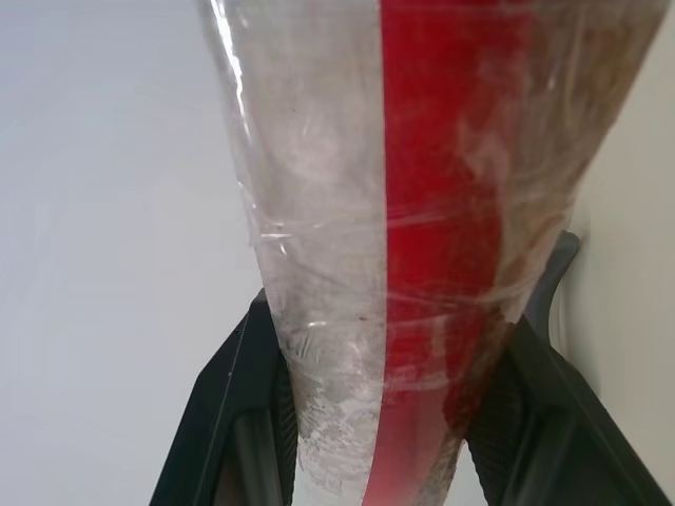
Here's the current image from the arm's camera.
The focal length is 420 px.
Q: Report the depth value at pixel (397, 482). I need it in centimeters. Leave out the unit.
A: 7.7
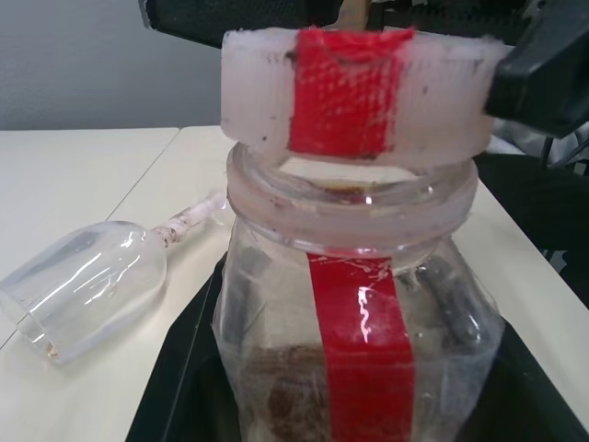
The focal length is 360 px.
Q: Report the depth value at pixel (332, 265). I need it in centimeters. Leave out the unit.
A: 6.2
